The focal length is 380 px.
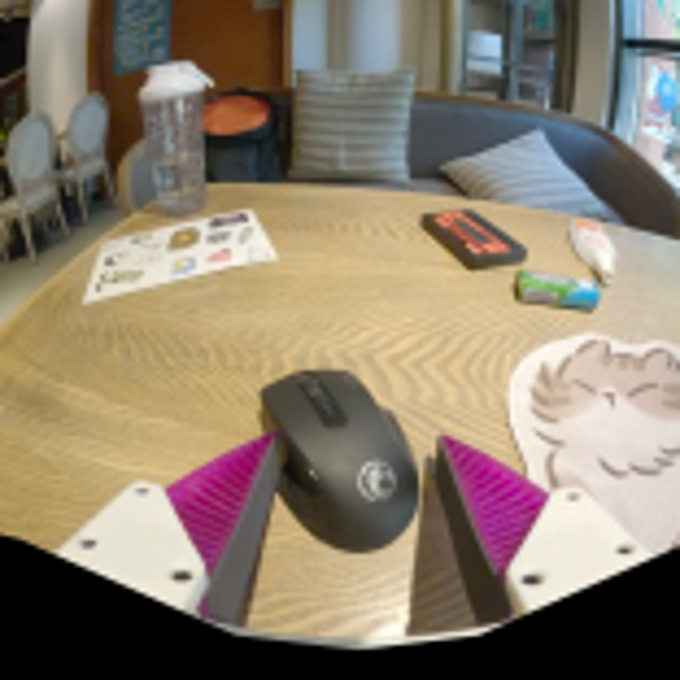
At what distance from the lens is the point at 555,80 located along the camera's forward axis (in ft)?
5.87

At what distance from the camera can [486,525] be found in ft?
0.31

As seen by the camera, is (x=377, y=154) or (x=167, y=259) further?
(x=377, y=154)

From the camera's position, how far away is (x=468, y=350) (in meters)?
0.28

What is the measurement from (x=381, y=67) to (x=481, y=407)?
2.56 metres

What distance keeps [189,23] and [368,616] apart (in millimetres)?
3274

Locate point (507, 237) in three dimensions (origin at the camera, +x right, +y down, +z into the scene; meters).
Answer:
(0.196, -0.117, 0.403)

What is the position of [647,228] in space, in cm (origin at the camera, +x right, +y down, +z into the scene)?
(106.0, -35.6, 95.1)

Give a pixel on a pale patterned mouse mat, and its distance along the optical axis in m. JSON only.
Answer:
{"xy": [634, 420], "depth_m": 0.211}

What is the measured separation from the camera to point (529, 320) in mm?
308

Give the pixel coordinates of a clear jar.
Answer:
[172,132]

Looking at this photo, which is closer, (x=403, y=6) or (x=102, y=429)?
(x=102, y=429)

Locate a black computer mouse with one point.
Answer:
(342, 455)

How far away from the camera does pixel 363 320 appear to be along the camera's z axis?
0.31 meters

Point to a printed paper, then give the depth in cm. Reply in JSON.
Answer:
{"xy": [185, 250], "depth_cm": 41.4}

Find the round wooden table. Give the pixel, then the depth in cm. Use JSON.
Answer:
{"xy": [350, 320], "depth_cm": 31.3}

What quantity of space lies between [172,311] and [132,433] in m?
0.14

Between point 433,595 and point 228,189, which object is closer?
point 433,595

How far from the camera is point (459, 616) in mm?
136

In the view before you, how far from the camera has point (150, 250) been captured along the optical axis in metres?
0.42

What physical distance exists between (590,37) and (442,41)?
38.66 inches

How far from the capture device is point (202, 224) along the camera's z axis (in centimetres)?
47.0
